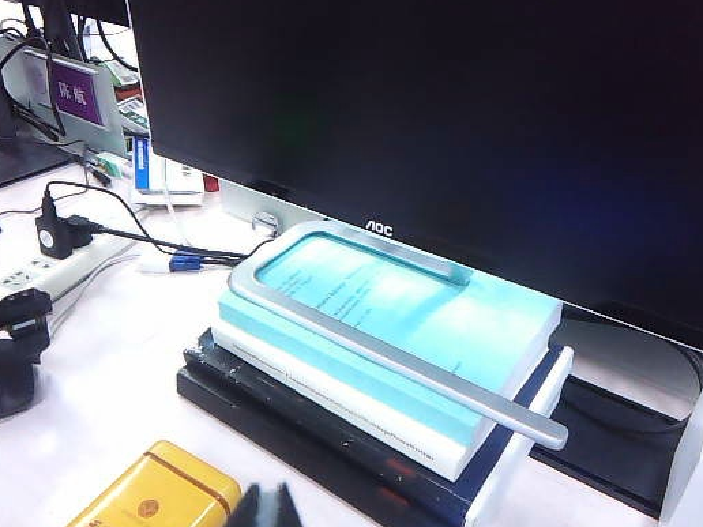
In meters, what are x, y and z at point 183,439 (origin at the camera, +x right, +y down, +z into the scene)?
(-0.152, 0.158, 0.556)

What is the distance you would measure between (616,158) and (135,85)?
86.7 centimetres

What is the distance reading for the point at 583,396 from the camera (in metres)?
0.601

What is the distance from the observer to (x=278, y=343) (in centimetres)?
53.7

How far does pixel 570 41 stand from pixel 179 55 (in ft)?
1.079

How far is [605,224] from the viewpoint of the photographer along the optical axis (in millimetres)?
381

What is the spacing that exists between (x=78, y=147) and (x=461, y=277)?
2.413 feet

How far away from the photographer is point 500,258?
1.435 ft

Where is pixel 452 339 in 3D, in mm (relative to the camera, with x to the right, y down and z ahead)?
(84, 63, 517)

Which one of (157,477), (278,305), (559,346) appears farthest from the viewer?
(559,346)

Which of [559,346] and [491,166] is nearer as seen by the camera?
[491,166]

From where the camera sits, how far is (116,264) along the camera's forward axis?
781 mm

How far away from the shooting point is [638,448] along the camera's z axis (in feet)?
1.816

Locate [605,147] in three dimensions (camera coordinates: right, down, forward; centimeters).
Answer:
(14.3, -6.6, 35.8)

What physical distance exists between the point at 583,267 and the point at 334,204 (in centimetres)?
19.8

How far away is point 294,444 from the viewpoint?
52.0 centimetres

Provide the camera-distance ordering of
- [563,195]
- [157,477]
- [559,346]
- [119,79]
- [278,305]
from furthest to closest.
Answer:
[119,79]
[559,346]
[278,305]
[157,477]
[563,195]

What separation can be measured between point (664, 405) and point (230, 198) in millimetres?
583

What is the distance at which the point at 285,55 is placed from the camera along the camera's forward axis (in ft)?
1.502

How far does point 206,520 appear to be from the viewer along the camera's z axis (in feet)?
1.399

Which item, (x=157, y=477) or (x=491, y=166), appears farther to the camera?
(x=157, y=477)

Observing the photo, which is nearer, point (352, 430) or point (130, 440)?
point (352, 430)

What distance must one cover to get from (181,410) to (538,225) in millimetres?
370
